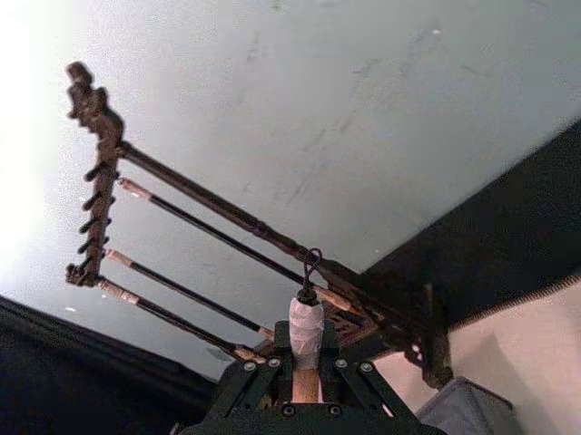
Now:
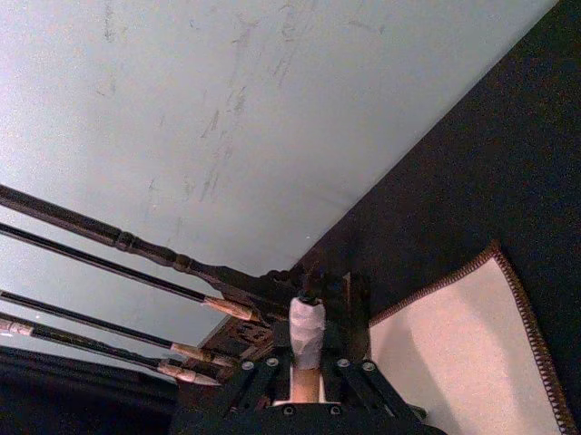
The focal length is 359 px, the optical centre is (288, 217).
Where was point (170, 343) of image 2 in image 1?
[258, 327]
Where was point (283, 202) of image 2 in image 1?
[362, 215]
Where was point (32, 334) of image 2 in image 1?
[137, 303]
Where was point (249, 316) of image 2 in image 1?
[347, 307]
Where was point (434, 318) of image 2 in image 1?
[521, 327]
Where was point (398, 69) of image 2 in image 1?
[496, 108]
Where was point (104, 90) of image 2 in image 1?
[231, 102]
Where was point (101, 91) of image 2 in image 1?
[227, 103]
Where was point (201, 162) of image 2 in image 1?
[297, 172]
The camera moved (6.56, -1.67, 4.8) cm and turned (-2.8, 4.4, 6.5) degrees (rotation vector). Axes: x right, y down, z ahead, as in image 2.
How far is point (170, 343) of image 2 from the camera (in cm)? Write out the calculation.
In image 1: (258, 327)
Lens distortion: small
With the camera's turn undone = (258, 327) rotated by (2.8, -4.4, -6.5) degrees = (242, 313)
Disparity in x = 242 - 170 = 72 px
Pixels from centre = 242 - 288 = -46 px
Depth = (focal length * move right - pixels from centre * move ahead) / disparity = (359 * 6.56 - (-46) * 4.8) / 72 = (2355.04 - (-220.8)) / 72 = 2575.84 / 72 = 35.8 cm
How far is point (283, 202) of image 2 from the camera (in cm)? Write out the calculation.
In image 1: (362, 215)
Lens distortion: small
With the camera's turn undone = (362, 215) rotated by (2.8, -4.4, -6.5) degrees = (332, 191)
Disparity in x = 332 - 283 = 49 px
Pixels from centre = 332 - 288 = 44 px
Depth = (focal length * move right - pixels from centre * move ahead) / disparity = (359 * 6.56 - 44 * 4.8) / 49 = (2355.04 - 211.2) / 49 = 2143.84 / 49 = 43.8 cm
